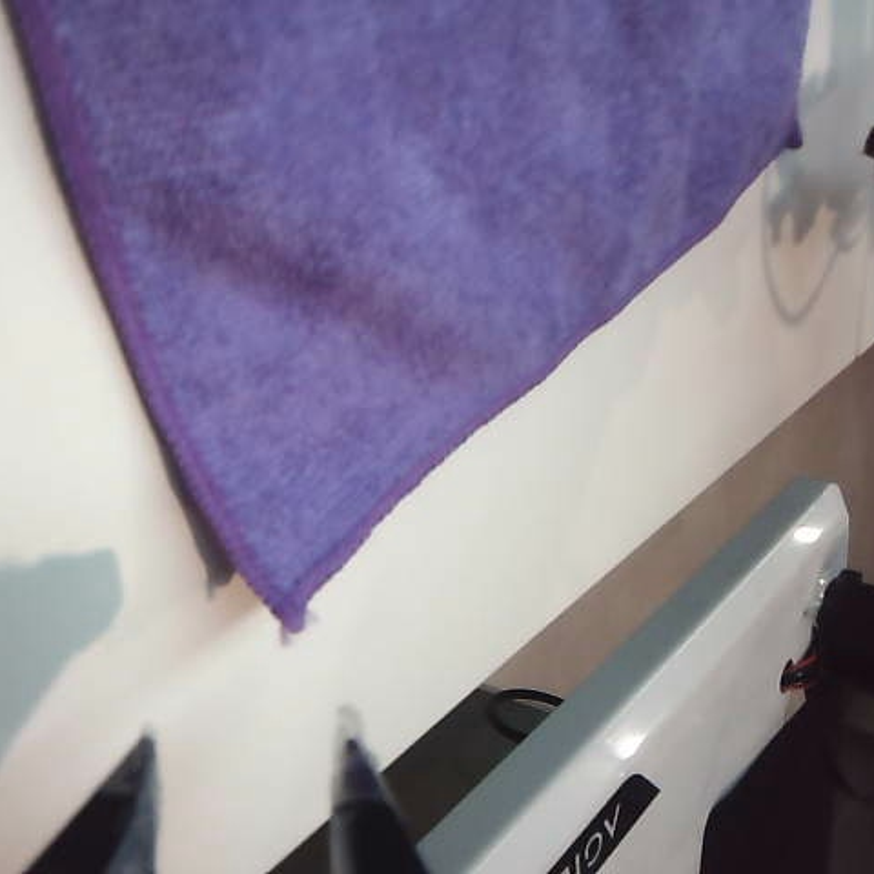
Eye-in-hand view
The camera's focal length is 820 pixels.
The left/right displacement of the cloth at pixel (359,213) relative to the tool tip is 1.4 centimetres to the right.
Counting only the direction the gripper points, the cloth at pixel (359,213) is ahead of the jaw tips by 9.2 centimetres.
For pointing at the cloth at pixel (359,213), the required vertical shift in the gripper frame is up.
